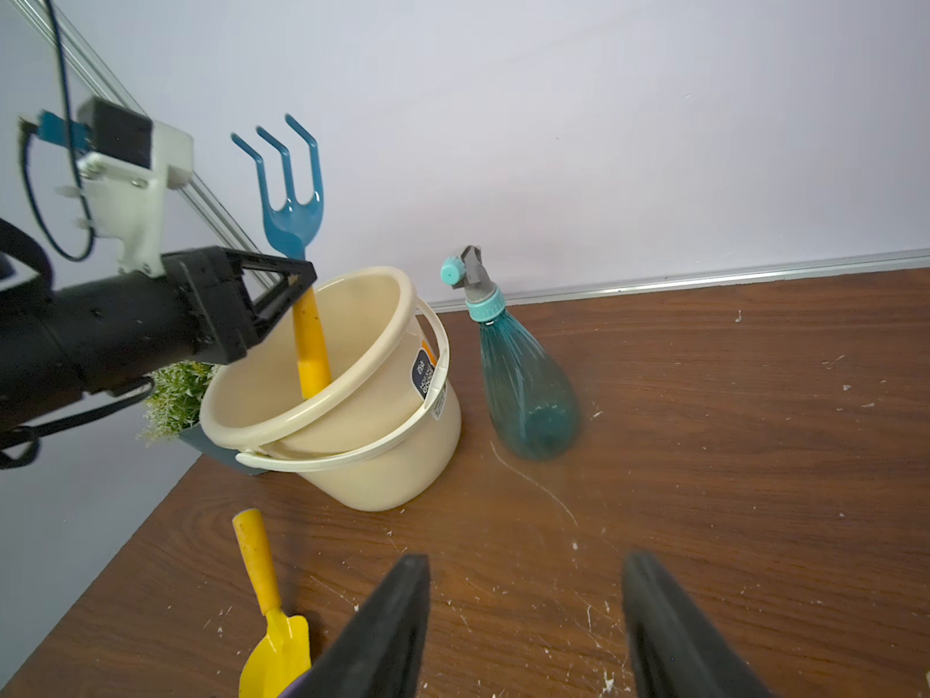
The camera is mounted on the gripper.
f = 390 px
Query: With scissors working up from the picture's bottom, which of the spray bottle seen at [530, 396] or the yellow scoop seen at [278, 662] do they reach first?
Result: the yellow scoop
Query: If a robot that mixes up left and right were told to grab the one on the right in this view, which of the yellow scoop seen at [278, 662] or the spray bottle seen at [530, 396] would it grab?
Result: the yellow scoop
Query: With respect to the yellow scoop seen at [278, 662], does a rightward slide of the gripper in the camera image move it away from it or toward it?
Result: away from it
